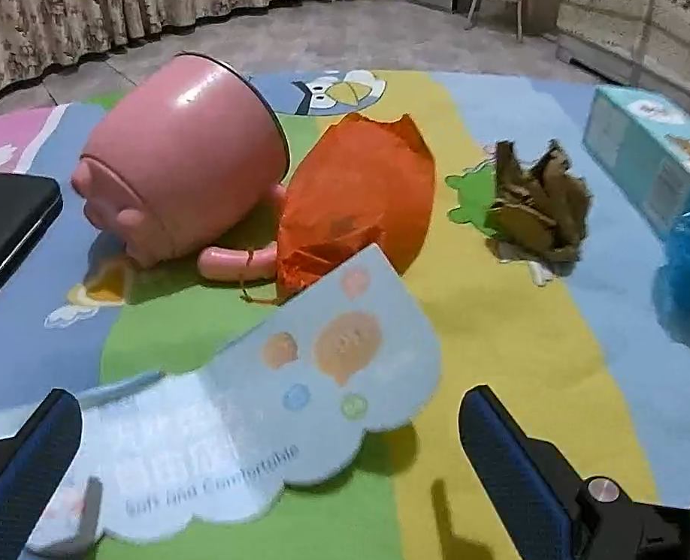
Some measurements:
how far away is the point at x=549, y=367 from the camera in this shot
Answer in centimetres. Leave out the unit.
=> 16.2
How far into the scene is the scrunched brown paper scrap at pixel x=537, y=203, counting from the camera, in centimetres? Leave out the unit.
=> 19.2
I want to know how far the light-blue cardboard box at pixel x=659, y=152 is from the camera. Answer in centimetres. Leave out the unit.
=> 21.0
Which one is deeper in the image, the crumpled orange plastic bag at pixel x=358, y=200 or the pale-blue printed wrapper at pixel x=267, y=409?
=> crumpled orange plastic bag
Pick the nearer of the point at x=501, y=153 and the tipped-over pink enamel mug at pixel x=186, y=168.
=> tipped-over pink enamel mug at pixel x=186, y=168
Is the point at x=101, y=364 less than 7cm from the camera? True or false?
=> false
